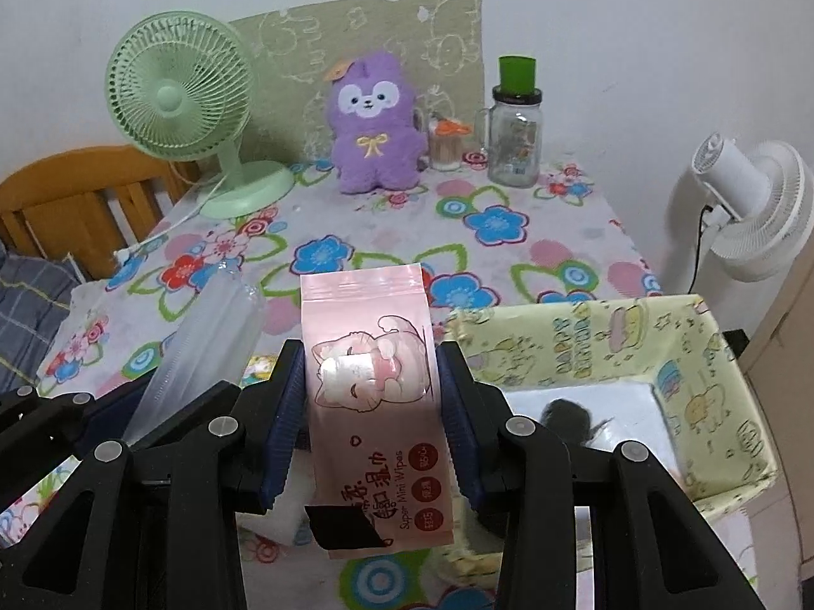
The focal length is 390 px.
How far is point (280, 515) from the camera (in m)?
0.21
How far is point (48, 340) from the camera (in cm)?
67.0
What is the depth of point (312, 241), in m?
0.49
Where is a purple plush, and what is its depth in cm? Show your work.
Position in the image: (379, 146)
Endpoints: (331, 127), (413, 118)
Size in the image = √((413 - 331)² + (127 - 118)²) = 82 px
Actual size ≈ 12.3 cm
Depth = focal length × actual size / size in the image = 390 × 12.3 / 82 = 58.5 cm
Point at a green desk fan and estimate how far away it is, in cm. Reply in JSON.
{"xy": [181, 80], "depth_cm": 41.0}
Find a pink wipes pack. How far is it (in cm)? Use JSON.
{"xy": [379, 446], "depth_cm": 10.2}
